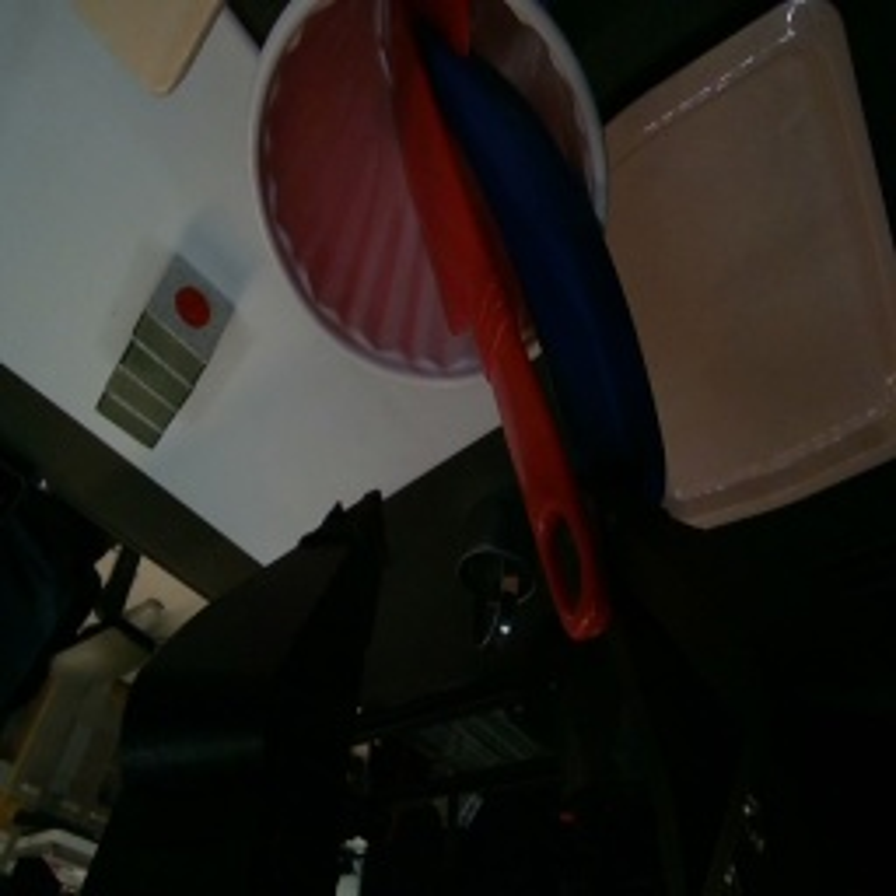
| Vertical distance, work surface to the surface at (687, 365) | 0 cm |
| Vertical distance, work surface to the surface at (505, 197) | 9 cm |
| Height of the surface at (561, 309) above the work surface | 12 cm |
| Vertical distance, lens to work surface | 23 cm |
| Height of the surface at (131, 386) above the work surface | 3 cm |
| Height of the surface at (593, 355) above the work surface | 13 cm |
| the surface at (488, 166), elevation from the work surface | 8 cm |
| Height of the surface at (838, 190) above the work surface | 0 cm |
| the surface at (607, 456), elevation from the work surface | 14 cm |
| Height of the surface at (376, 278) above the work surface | 7 cm |
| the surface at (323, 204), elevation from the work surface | 7 cm |
